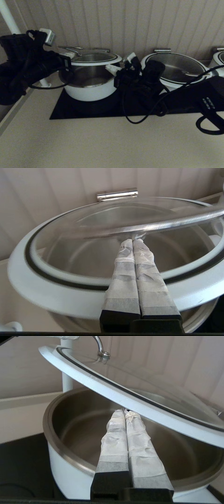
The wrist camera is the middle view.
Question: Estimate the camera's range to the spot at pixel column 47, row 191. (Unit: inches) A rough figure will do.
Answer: 16 inches

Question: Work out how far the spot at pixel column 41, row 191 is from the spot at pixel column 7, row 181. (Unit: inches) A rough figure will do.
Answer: 3 inches

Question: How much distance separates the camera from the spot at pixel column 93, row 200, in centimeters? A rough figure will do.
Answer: 45 centimeters

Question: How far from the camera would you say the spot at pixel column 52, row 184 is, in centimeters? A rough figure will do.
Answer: 39 centimeters

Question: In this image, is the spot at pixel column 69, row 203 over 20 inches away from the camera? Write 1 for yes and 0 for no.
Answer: 0

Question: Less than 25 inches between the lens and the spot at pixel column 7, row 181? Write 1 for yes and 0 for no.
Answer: 1

